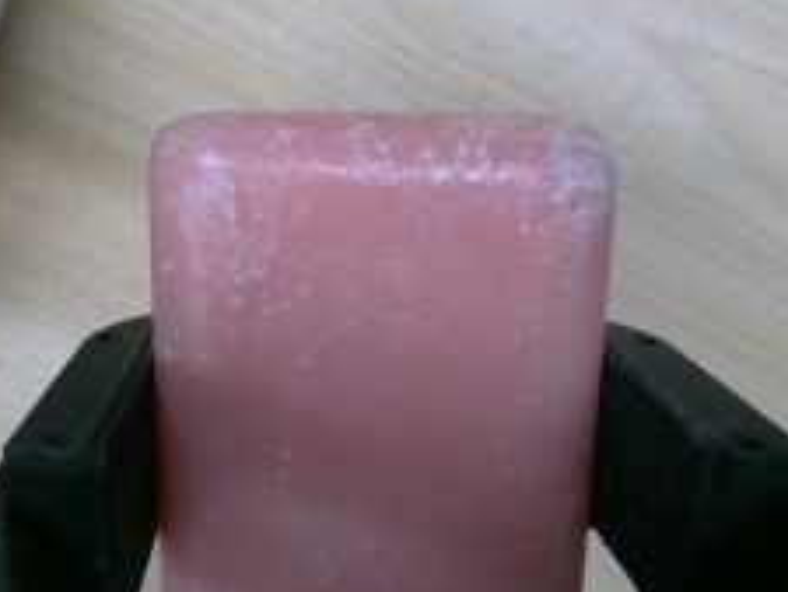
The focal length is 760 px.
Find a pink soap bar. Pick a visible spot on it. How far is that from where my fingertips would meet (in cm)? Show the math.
Where the fingertips would meet: pixel (363, 369), depth ≈ 11.2 cm
Pink soap bar: pixel (383, 243), depth ≈ 7.7 cm
Ahead = object depth - fingertip depth = 7.7 - 11.2 = -3.5 cm
Right of the fingertips ≈ -0.1 cm
Down from the fingertips ≈ -1.5 cm
Straight-line distance = √(ahead² + right² + down²) = √((-3.5)² + (-0.1)² + (-1.5)²) = 3.8 cm
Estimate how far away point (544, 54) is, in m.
0.16
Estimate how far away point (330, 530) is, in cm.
8.2
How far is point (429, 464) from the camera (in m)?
0.08
